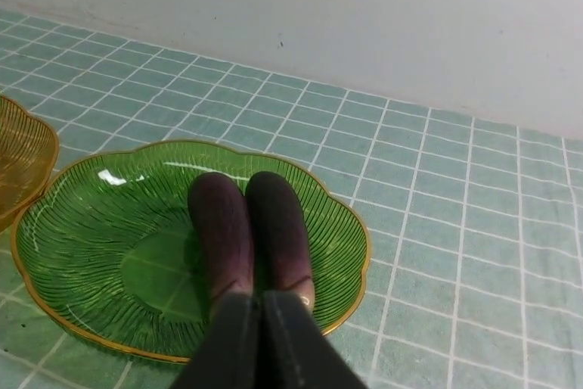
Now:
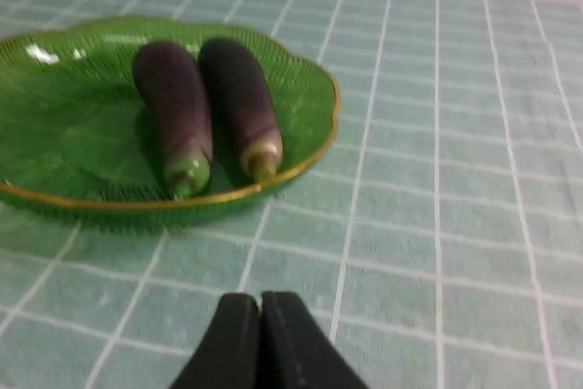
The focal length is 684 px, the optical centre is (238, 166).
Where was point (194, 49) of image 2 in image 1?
[243, 182]
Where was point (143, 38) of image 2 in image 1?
[199, 166]
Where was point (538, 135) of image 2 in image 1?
[551, 298]
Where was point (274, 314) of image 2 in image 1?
on the gripper
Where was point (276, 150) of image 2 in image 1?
[309, 302]
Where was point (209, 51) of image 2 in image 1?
[256, 187]
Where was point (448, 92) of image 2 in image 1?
[472, 240]
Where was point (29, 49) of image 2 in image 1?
[100, 170]
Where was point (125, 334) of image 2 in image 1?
out of view
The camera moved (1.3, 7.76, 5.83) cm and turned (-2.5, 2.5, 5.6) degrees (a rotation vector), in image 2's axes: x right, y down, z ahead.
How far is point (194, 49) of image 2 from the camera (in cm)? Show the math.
Match in image 1: (243, 182)
Lens distortion: small
With the camera's turn undone = (243, 182) rotated by (2.5, -2.5, -5.6) degrees = (213, 153)
Shift in y = 153 − 49 = 104 px
Pixels from centre = 153 − 166 = -13 px
Depth = (focal length × move down − pixels from centre × move ahead) ÷ shift = (684 × 7.76 − (-13) × 5.83) ÷ 104 = (5307.84 − (-75.79)) ÷ 104 = 5383.63 ÷ 104 = 51.8 cm
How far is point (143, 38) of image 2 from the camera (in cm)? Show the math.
Match in image 1: (199, 166)
Lens distortion: small
With the camera's turn undone = (199, 166) rotated by (2.5, -2.5, -5.6) degrees = (168, 141)
Shift in y = 141 − 38 = 103 px
Pixels from centre = 141 − 166 = -25 px
Depth = (focal length × move down − pixels from centre × move ahead) ÷ shift = (684 × 7.76 − (-25) × 5.83) ÷ 103 = (5307.84 − (-145.75)) ÷ 103 = 5453.59 ÷ 103 = 52.9 cm
